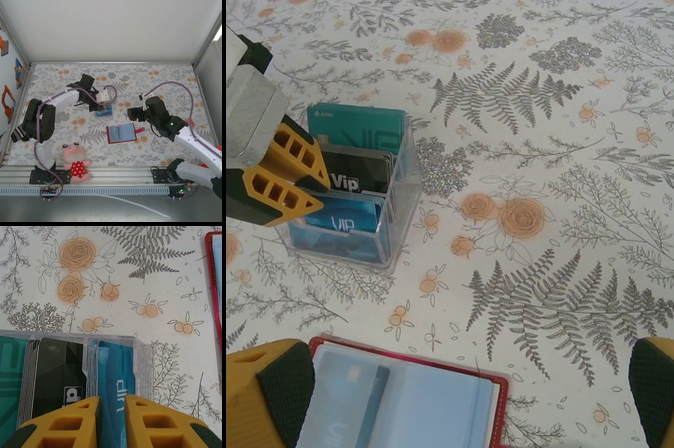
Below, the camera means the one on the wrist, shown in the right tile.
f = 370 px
The cards @ 349,178, left of the hand or right of it?
Answer:
Left.
If the gripper moves 10 cm in the direction it points, is it still short of the cards @ 349,178, or not? (Y/N)
Answer:
Y.
